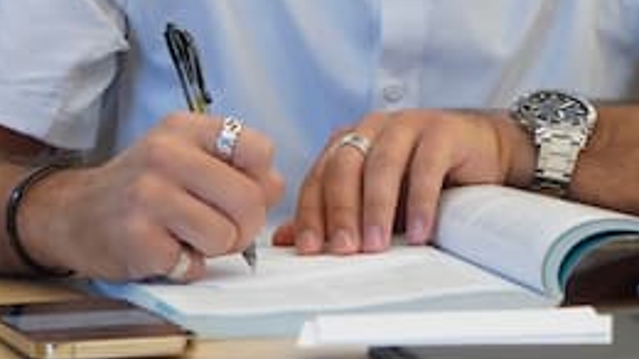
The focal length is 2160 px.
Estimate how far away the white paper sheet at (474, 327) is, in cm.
105.8
